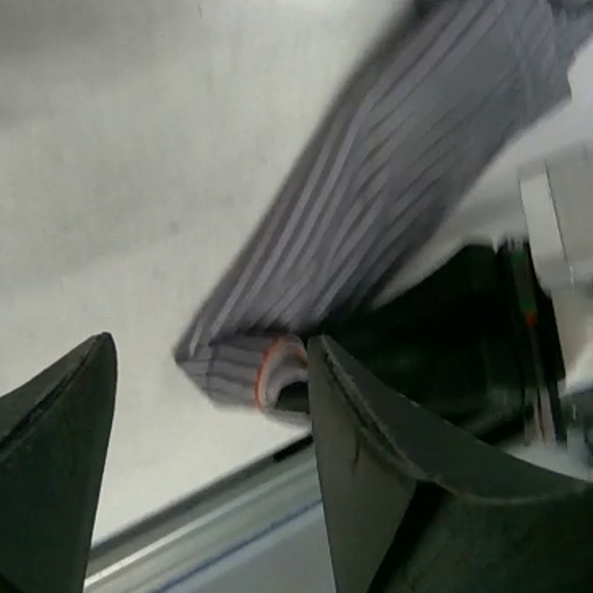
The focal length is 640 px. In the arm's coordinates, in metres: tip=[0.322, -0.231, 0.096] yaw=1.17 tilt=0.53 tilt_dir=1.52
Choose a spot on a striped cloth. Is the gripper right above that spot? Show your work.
Striped cloth: pixel (475, 69)
Spot straight below the gripper: (96, 174)
Gap right in the image: about 0.144 m
Gap up in the image: about 0.013 m
Image right, in the arm's axes = (cos(yaw), sin(yaw)) = (cos(1.17), sin(1.17)) = (0.390, 0.921)
Image up, in the arm's axes = (-sin(yaw), cos(yaw)) = (-0.921, 0.390)
Move = gap right * image right + gap up * image up = 0.144 * (0.390, 0.921) + 0.013 * (-0.921, 0.390) = (0.044, 0.138) m
Goal = tip + move = (0.322, -0.231) + (0.044, 0.138) = (0.366, -0.093) m
Length of the move = sqrt(0.044^2 + 0.138^2) = 0.145 m
Lined up (within 0.02 m)? 0.145 >= 0.02, so no
